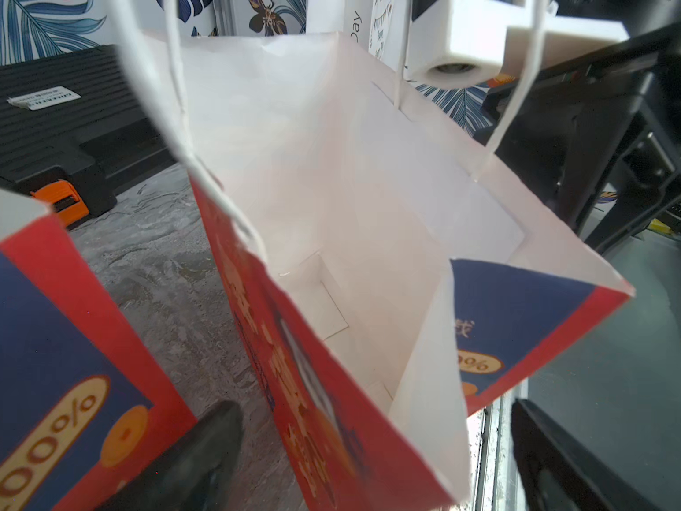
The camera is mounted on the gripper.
Is the fingertip distance to the bag at (73, 410) shorter than 60 mm?
Answer: nope
